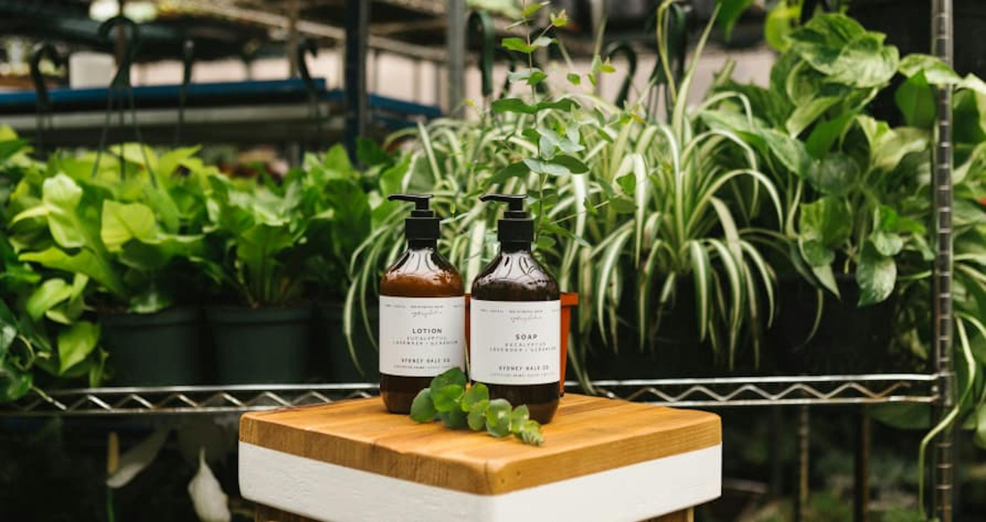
- narrower than 0.5 ft, the soap bottle near (517, 320)? (Y/N)
= Y
- Figure out the length of the soap bottle near (517, 320). Use feet.
= 0.7
- Along its longest axis, how long is the wooden butcher block tabletop (feet)?
= 1.4
